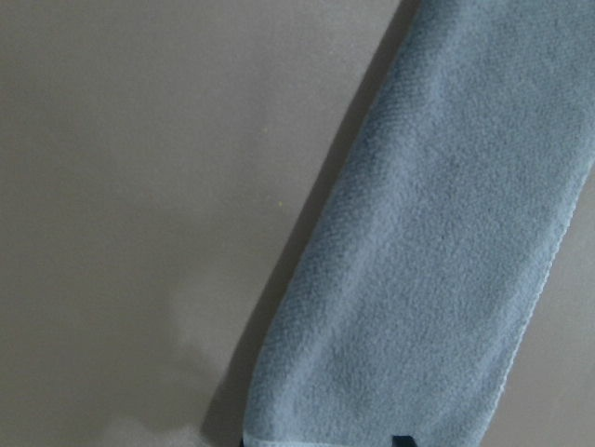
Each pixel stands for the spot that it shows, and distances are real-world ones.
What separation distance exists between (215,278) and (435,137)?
0.325 feet

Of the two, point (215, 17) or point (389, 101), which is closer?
point (215, 17)

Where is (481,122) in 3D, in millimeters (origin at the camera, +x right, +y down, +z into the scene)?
(75, -42, 176)

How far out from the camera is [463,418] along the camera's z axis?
0.200 m

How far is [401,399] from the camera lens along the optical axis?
0.181 m

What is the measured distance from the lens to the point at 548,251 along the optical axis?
0.207m

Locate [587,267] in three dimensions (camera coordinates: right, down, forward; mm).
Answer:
(152, 22, 225)

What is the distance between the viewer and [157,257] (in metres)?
0.137

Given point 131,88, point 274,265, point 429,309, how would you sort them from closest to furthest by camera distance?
point 131,88
point 274,265
point 429,309

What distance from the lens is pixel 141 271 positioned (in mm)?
135

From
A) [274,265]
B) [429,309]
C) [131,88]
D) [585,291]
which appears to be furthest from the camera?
[585,291]

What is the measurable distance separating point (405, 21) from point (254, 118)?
0.228 ft

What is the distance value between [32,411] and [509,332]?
0.195 meters

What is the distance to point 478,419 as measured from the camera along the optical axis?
20.4 cm

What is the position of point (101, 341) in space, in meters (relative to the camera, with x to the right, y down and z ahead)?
(-0.061, 0.036, 0.134)

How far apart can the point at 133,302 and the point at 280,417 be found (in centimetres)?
6.7

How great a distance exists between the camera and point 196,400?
0.492 feet

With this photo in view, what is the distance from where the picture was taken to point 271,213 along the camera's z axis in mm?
150

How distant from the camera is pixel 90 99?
0.400 ft

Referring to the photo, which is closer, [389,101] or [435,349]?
[389,101]

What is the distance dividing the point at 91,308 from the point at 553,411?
242mm

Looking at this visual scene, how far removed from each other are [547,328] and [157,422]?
0.629 feet
